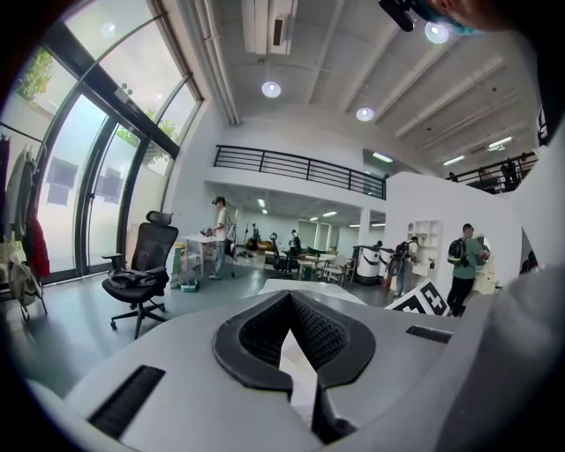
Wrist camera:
**I want to know how far the spot at pixel 306,149 is from the spot at pixel 396,186. Measure in m. Leave out the unit.**
3.36

**Of the two, the spot at pixel 325,238 and the spot at pixel 342,132, which one is farther back?**
spot at pixel 325,238

**At what distance from the camera does the spot at pixel 267,258 appear, in m? Leave out the unit.**
3.72

**Depth reading at the spot at pixel 331,174, in m? Leave out the unit.**
4.19

**How far away does the spot at pixel 306,149 sit from the point where this was shot, in m? Leave out the unit.**
4.15

**I need to know: is the spot at pixel 396,186 over 8.5 meters from the camera?**
No

**What depth would a depth sensor at the camera report for the spot at pixel 190,205, in m? Leave out the unit.**
3.22

**Please determine how far apart the spot at pixel 342,132 and the spot at pixel 325,238 are. Measure in m. Leave out the unit.**
5.29

